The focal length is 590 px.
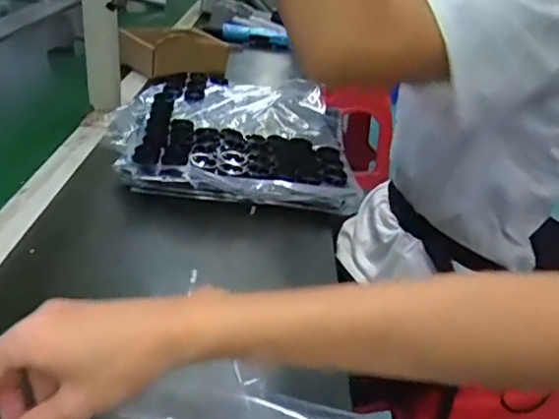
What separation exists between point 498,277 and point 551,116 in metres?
0.403

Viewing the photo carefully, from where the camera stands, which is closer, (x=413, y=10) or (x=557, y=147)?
(x=413, y=10)

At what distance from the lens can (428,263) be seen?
777mm

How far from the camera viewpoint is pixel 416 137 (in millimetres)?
729

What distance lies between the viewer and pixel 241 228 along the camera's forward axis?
2.167 feet

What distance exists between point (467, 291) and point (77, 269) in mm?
374

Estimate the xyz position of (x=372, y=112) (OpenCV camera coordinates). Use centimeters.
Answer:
(37.1, -38.7, 235.8)

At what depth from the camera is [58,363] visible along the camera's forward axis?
0.320 meters

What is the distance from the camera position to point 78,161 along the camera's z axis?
70.6 centimetres

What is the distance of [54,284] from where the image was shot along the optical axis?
0.525 m

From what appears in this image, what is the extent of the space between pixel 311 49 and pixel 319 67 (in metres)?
0.017

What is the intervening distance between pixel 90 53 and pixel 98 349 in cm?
61.1

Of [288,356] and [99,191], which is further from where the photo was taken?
[99,191]

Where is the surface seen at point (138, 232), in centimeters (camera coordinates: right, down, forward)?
(-15.1, 2.5, 63.2)

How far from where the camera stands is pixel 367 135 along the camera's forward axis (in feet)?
8.014

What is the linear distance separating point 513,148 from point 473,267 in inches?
8.33

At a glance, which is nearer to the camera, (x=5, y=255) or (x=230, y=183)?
(x=5, y=255)

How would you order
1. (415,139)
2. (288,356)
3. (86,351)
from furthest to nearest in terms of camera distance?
(415,139) > (288,356) > (86,351)

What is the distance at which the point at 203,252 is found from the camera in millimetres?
641

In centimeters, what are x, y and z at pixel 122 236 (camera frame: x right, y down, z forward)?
(-16.4, 2.8, 61.8)

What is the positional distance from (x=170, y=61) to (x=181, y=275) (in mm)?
539

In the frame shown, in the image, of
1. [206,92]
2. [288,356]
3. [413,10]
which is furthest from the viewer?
[206,92]

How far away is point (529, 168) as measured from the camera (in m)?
0.662
